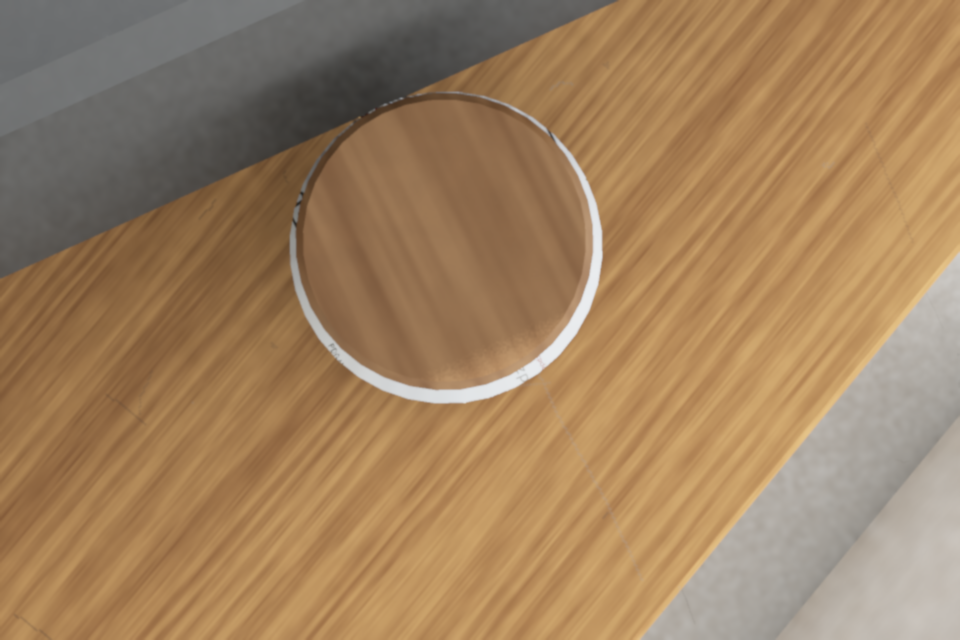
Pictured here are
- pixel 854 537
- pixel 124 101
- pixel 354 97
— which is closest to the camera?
pixel 124 101

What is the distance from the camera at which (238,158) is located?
55.4 centimetres

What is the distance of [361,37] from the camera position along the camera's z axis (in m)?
0.47

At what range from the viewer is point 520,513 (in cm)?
57.3

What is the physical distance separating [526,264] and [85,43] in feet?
0.59

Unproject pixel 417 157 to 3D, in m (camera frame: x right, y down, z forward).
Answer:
(-0.015, -0.039, 0.467)

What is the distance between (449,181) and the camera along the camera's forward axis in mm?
467

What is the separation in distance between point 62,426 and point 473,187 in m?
0.17

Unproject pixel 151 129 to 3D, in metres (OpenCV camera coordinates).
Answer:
(-0.078, -0.045, 0.464)

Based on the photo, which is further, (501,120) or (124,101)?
(501,120)

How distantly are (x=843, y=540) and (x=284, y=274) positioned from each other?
71.8cm

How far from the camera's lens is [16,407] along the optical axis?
0.57 meters

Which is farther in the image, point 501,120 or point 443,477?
point 443,477

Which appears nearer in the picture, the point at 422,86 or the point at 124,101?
the point at 124,101

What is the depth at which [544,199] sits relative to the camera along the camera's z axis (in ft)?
1.53

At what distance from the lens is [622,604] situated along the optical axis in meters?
0.57

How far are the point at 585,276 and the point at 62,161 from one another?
0.13 metres

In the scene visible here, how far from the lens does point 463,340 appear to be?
0.47m

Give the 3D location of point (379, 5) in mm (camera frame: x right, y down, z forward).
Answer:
(-23, -71, 443)

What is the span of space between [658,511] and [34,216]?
199 millimetres

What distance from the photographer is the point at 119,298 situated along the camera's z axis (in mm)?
575

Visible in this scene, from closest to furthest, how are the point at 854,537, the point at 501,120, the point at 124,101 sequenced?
the point at 124,101, the point at 501,120, the point at 854,537

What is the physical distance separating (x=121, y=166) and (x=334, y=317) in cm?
7.2
